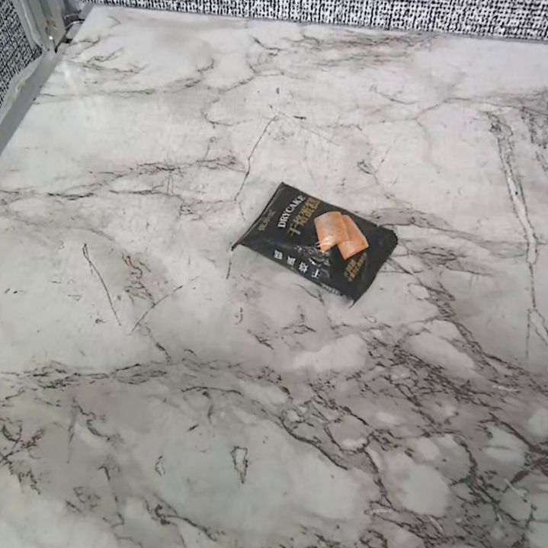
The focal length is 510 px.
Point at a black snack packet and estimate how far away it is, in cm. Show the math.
Position in the image: (283, 235)
Endpoints: (259, 215), (379, 268)
Apparent size = sqrt((379 - 259)**2 + (268 - 215)**2) = 131 px
Real size ~ 7.1 cm
Depth = focal length * real size / apparent size = 510 * 7.1 / 131 = 27.6 cm
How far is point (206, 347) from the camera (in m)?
0.27
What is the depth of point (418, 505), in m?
0.22
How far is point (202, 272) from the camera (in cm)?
29.1
